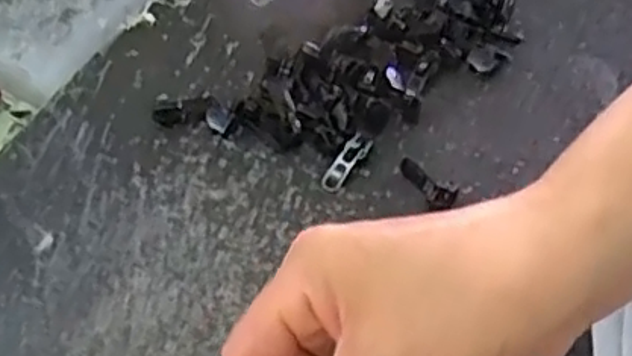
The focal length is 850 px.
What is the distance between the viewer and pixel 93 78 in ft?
1.270

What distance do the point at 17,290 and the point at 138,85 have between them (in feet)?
0.346

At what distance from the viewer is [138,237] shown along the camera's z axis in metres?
0.335

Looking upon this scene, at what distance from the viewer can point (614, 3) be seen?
15.49 inches

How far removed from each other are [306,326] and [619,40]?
0.222m

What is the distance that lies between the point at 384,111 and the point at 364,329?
14.8cm

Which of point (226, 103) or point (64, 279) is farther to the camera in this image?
point (226, 103)

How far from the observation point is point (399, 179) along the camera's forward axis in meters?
0.345

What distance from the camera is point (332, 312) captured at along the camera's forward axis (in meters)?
0.241

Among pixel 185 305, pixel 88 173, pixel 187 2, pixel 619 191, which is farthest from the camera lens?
pixel 187 2

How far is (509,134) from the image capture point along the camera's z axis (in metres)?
0.350

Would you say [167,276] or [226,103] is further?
[226,103]

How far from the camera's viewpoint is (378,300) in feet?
0.755

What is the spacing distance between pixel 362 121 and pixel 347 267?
4.99 inches

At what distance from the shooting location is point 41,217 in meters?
0.342

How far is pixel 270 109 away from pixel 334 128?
2.9 centimetres

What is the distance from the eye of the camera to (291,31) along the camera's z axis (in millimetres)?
397

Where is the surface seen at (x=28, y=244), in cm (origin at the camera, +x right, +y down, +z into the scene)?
(-11.2, 2.6, 33.5)

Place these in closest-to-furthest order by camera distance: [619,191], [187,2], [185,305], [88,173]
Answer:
1. [619,191]
2. [185,305]
3. [88,173]
4. [187,2]

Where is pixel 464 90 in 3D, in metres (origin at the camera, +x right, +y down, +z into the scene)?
(0.065, -0.039, 0.370)

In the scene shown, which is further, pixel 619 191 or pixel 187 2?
pixel 187 2

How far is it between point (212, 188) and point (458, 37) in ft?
0.430

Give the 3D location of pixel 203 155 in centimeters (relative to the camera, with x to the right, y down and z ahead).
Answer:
(-4.7, -1.0, 35.8)
